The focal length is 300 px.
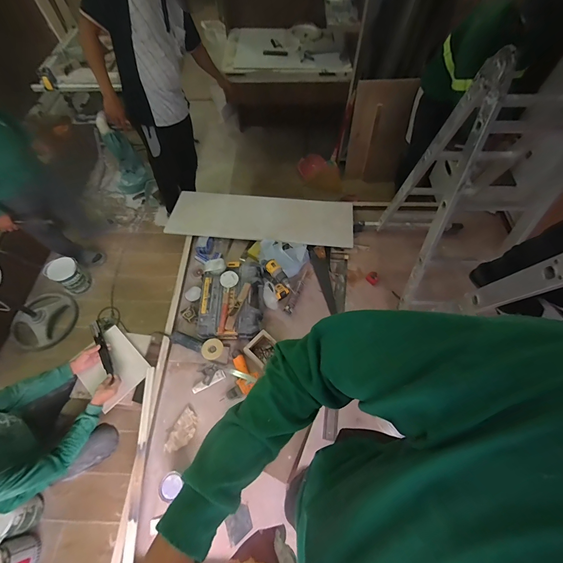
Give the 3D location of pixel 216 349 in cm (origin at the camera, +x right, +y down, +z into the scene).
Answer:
(-31.0, 32.1, 141.6)

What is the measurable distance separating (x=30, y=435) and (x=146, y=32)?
1.889 metres

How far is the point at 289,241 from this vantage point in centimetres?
178.1

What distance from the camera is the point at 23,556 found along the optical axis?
1350 mm

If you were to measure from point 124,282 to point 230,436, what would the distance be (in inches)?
84.78

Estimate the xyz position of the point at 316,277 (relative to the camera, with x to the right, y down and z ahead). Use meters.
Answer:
(0.198, -0.023, 1.687)

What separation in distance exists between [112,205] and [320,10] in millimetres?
2102

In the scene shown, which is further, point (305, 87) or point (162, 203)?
point (162, 203)

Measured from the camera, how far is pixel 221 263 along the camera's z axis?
62.86 inches

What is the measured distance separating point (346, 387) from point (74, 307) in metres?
2.271

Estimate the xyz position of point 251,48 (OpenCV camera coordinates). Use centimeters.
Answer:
(-20.9, -164.7, 211.0)

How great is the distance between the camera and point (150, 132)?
5.435 feet

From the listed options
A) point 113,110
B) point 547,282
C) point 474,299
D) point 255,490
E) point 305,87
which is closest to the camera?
point 547,282

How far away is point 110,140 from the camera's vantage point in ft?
7.096

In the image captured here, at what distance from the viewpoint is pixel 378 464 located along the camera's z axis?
0.325 m

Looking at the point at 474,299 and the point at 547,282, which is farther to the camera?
the point at 474,299

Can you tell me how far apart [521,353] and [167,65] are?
187.8cm

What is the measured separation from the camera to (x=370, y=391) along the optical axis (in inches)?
10.75

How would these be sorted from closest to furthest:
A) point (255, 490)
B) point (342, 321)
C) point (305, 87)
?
point (342, 321)
point (255, 490)
point (305, 87)

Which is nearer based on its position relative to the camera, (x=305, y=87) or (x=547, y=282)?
(x=547, y=282)

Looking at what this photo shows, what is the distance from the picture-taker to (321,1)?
195.9 cm

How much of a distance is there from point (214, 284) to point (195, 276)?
0.220 meters

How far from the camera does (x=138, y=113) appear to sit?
63.96 inches
